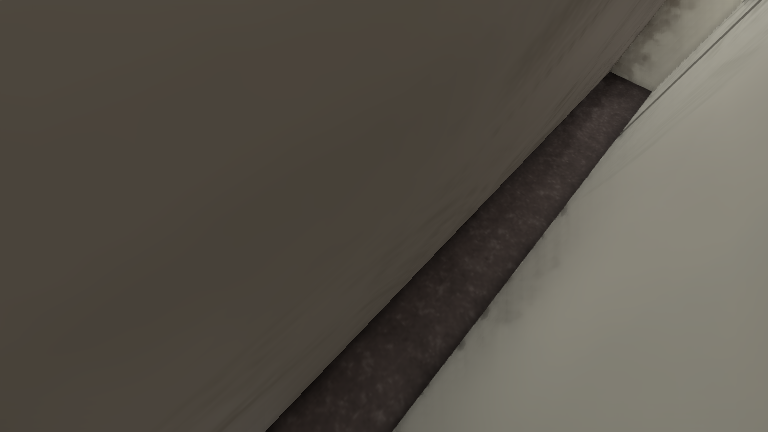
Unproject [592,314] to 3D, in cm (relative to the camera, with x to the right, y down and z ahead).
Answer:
(15.7, 7.4, 21.0)

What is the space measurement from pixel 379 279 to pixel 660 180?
329 millimetres

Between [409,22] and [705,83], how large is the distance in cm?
62.0

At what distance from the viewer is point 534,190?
0.768 metres

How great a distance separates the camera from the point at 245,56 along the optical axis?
0.066 metres

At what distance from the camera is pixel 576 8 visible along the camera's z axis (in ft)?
0.768

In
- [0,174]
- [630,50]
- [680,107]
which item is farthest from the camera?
[630,50]

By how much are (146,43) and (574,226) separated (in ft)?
1.847

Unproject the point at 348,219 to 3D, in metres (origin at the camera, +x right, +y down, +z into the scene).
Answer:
(-0.022, 0.002, 0.169)

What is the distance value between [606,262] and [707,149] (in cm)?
13.6

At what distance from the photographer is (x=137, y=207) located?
0.070 meters

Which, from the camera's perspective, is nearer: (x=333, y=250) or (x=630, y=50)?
(x=333, y=250)

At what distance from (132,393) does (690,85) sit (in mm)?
860

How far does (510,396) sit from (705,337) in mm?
145

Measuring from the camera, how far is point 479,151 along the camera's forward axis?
311mm

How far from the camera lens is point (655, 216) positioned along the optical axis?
24.3 centimetres

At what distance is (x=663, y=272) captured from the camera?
0.175 meters

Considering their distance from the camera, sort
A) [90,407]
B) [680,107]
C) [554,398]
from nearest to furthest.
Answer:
[90,407] < [554,398] < [680,107]

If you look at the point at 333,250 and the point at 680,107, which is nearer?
the point at 333,250

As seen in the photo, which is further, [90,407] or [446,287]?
[446,287]

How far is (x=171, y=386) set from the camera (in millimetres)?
141

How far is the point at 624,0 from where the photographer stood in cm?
36.7

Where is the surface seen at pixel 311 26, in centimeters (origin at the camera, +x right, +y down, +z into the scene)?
(-1.9, -5.0, 7.3)
